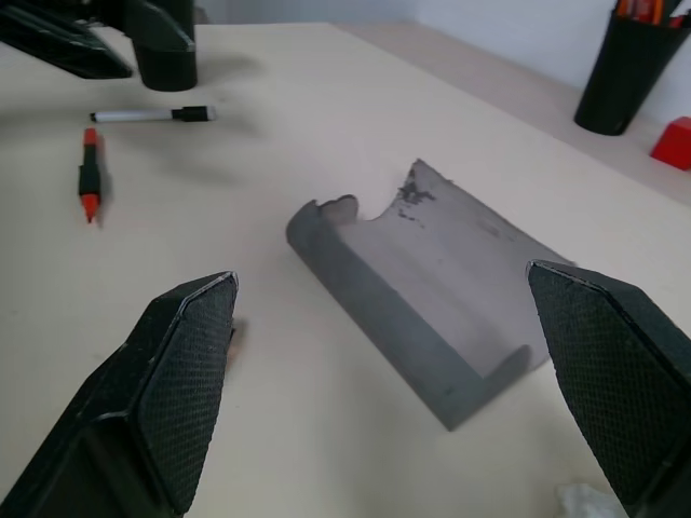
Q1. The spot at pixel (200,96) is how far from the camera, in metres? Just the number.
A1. 0.460

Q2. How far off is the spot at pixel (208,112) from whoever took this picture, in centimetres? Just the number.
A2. 41.5

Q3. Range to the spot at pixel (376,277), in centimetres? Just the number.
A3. 22.3

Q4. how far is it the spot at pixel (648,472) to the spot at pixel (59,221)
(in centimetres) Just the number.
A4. 32.5

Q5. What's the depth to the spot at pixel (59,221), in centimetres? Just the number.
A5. 28.2

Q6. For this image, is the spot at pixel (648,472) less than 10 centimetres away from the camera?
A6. Yes

